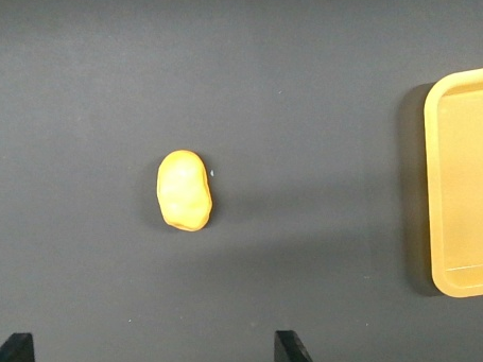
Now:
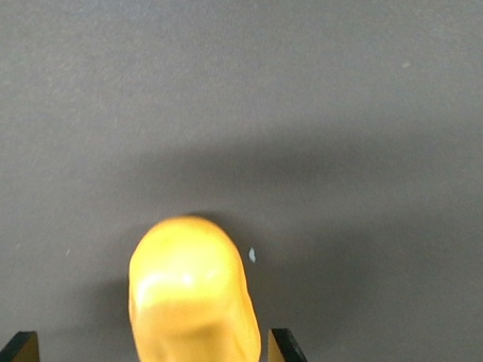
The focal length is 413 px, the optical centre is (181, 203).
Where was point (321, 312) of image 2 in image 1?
[243, 202]
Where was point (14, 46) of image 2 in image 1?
[117, 78]
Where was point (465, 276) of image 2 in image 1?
[308, 188]
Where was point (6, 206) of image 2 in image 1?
[107, 146]
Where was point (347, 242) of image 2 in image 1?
[255, 170]
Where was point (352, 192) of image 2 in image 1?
[258, 147]
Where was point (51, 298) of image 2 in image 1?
[123, 190]
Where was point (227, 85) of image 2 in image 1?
[205, 99]
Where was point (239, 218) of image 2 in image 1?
[208, 156]
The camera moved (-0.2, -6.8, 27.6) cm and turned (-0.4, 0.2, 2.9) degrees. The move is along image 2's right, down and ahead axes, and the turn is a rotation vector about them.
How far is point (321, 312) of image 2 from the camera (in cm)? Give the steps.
Same point in image 1: (243, 202)
Lens distortion: small
With the camera's turn undone = (243, 202) rotated by (0.4, -0.2, -2.9) degrees = (241, 196)
Disparity in y = 196 - 312 = -116 px
Pixels from centre = 196 - 203 = -7 px
Depth = (focal length * move down - pixels from centre * move ahead) / disparity = (413 * (-6.8) - (-7) * 27.6) / (-116) = (-2808.4 - (-193.2)) / (-116) = -2615.2 / (-116) = 22.5 cm
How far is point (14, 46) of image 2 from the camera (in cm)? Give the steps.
Same point in image 1: (117, 78)
Lens distortion: small
With the camera's turn undone = (117, 78) rotated by (0.4, -0.2, -2.9) degrees = (109, 78)
Disparity in x = 109 - 14 = 95 px
Pixels from centre = 109 - 181 = -72 px
Depth = (focal length * move right - pixels from centre * move ahead) / disparity = (413 * (-0.2) - (-72) * 27.6) / 95 = (-82.6 - (-1987.2)) / 95 = 1904.6 / 95 = 20.0 cm
